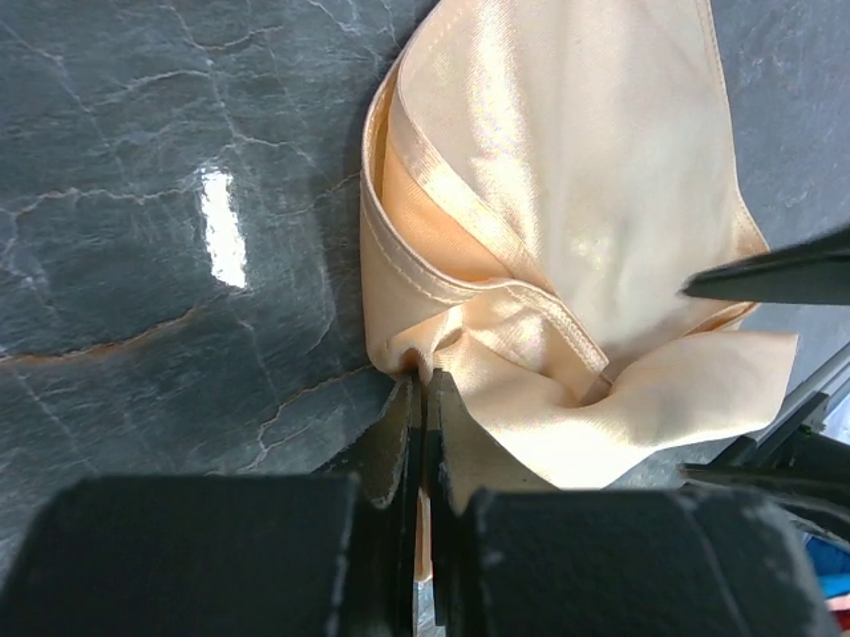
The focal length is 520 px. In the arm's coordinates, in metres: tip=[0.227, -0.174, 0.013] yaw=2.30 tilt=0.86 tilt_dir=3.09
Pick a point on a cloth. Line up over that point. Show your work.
Cloth: at (550, 182)
Where the gripper would land: (410, 377)
Error right in the picture ~ 0.056 m
Error up in the picture ~ 0.054 m
Picture right, in the arm's axes = (cos(yaw), sin(yaw)) = (cos(2.30), sin(2.30)) = (-0.666, 0.746)
Picture up, in the arm's axes = (-sin(yaw), cos(yaw)) = (-0.746, -0.666)
Move = error right * picture right + error up * picture up = 0.056 * (-0.666, 0.746) + 0.054 * (-0.746, -0.666) = (-0.078, 0.006) m
Target = tip + move = (0.227, -0.174) + (-0.078, 0.006) = (0.149, -0.168) m
Distance to move = sqrt((-0.078)**2 + 0.006**2) = 0.078 m
Lined up to begin with (within 0.02 m)? 0.078 >= 0.02, so no
